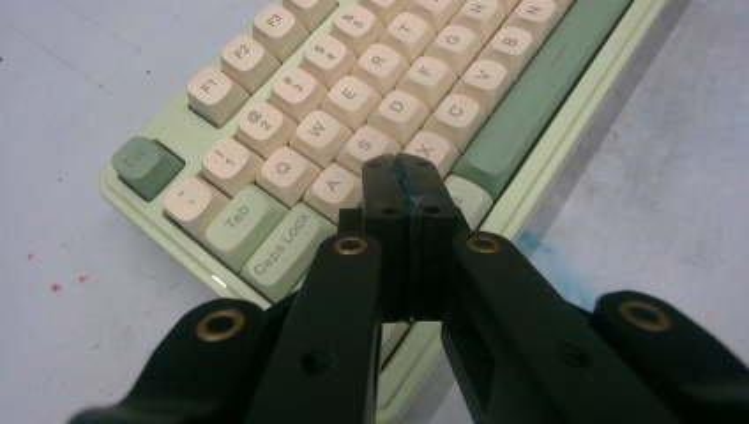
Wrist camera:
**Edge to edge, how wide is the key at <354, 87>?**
Roughly 0.6 in

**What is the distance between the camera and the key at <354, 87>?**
Roughly 5.7 in

